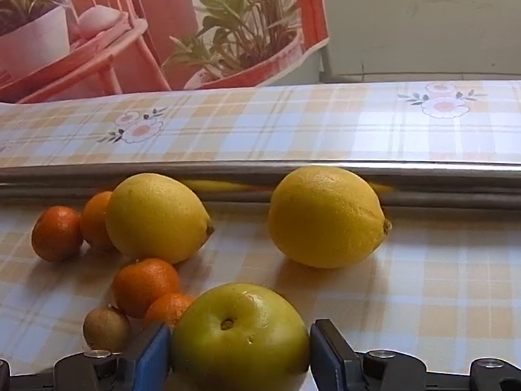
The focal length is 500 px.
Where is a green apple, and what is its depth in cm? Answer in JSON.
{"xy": [238, 343], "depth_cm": 12.7}
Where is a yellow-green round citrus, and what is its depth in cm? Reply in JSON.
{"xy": [327, 221], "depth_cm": 24.4}
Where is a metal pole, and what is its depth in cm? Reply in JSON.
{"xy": [404, 185], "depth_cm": 27.9}
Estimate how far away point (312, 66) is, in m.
1.208
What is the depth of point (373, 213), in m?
0.244
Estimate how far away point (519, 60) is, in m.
1.196
